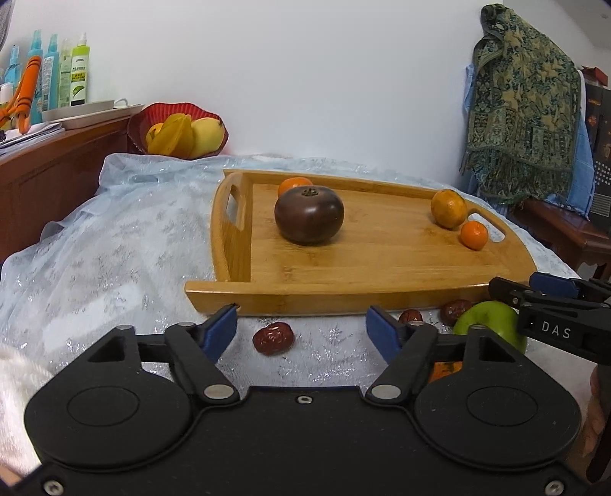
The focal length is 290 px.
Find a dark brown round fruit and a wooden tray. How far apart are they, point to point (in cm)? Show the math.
Dark brown round fruit: pixel (308, 214), depth ≈ 24.5 cm
Wooden tray: pixel (389, 257), depth ≈ 26.6 cm
Difference across the image ≈ 8.7 cm
Depth difference = 26.6 - 24.5 = 2.1 cm
Straight-line distance = sqrt(difference across the image^2 + depth difference^2) = sqrt(8.7^2 + 2.1^2) = 8.9 cm
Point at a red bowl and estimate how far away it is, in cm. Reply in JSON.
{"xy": [155, 114], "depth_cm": 53.4}
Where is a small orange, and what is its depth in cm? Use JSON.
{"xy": [474, 233], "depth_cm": 29.7}
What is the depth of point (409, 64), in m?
0.633
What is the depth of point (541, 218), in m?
0.587
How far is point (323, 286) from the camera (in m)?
0.187
